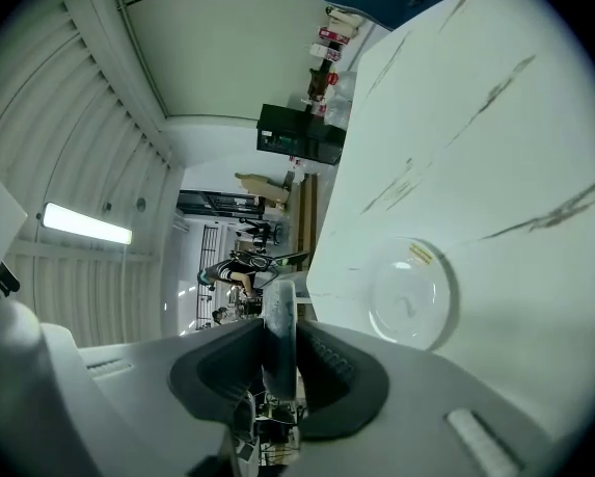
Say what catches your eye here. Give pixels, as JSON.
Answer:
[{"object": "clear glass plate", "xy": [408, 292]}, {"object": "white table", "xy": [494, 138]}]

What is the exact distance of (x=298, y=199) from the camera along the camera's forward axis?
10.294 feet

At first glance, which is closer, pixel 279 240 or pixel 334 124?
pixel 334 124

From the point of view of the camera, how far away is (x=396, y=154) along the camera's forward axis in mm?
218

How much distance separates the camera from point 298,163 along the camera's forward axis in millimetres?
2106

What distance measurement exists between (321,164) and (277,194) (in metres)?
1.876

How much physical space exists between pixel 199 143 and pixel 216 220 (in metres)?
3.966

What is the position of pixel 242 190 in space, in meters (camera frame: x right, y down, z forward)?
(-1.495, -1.328, 4.080)

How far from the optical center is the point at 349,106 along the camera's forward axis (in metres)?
1.254

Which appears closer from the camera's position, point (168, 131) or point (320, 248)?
point (320, 248)

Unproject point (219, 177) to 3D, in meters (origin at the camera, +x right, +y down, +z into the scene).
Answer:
(-1.839, -1.492, 3.383)

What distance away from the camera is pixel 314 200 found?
2.743m

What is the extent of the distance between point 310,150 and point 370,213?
1.843 m

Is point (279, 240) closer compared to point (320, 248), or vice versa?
point (320, 248)

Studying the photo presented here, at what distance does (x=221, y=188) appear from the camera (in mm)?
3954

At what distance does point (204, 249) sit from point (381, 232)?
624.4 centimetres

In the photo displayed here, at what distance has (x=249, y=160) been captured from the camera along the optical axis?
282.3 centimetres

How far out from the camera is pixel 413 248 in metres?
0.183
